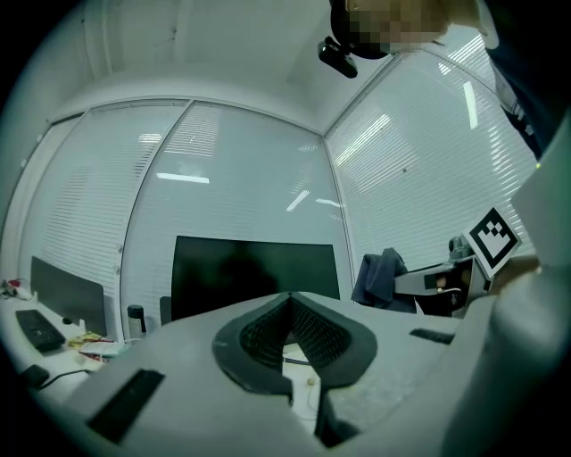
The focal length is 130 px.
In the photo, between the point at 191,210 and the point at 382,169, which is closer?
the point at 191,210

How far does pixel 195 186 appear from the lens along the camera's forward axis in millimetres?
608

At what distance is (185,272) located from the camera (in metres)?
0.337

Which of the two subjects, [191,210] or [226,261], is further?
[191,210]

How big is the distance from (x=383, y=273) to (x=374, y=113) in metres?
1.165

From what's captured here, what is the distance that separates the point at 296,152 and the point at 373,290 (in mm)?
1077

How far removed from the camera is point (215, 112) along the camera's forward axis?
0.803m

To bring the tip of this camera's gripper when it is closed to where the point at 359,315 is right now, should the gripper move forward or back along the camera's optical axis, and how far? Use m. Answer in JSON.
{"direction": "back", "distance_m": 0.042}

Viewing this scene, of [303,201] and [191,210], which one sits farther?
[303,201]

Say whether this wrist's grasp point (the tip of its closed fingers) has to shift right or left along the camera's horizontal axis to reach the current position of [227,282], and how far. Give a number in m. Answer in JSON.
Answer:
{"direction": "left", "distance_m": 0.194}

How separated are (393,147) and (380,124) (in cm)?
22.8

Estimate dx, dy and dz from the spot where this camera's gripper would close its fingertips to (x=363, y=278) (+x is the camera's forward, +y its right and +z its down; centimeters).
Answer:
(7.8, 11.2, 2.6)

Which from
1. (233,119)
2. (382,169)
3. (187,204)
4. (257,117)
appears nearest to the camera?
(187,204)

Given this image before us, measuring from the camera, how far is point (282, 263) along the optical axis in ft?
1.577

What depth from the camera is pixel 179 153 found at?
2.001ft

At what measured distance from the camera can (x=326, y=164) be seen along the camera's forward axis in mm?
1094

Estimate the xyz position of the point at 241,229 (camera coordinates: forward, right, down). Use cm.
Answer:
(64.4, -22.5, 1.2)

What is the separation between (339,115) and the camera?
1.015 m

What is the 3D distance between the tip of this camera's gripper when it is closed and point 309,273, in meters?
0.431

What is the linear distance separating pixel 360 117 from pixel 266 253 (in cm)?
123.4

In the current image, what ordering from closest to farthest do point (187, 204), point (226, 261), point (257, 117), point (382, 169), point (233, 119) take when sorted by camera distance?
point (226, 261) → point (187, 204) → point (382, 169) → point (233, 119) → point (257, 117)

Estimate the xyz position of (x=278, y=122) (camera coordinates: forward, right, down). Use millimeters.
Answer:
(1041, -74, -950)

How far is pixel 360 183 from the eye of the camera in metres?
0.852

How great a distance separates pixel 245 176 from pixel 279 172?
23.0 centimetres

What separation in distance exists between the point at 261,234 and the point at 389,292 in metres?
0.595

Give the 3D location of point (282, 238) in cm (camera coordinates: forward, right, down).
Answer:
(71.8, -2.5, 6.1)

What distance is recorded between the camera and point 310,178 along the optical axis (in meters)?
0.952
